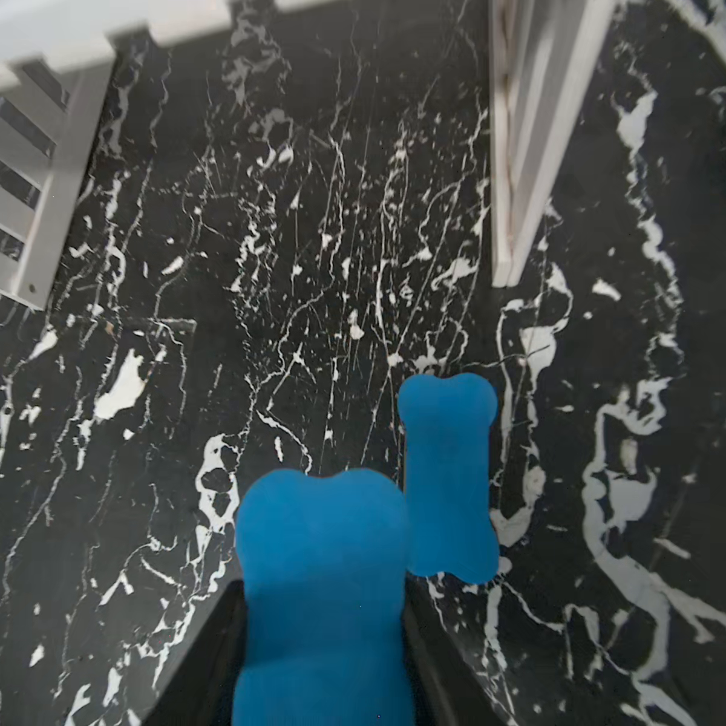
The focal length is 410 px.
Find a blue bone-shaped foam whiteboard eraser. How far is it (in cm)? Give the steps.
Location: (448, 409)
Edge pixels: (405, 479), (487, 478)
Size in pixels = sqrt((487 - 405)^2 + (479 - 478)^2) = 82 px
True size: about 3.1 cm
Distance = focal length * true size / size in pixels = 410 * 3.1 / 82 = 15.5 cm
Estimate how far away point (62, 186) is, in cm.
27.9
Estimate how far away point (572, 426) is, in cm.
16.3
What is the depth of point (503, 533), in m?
0.16
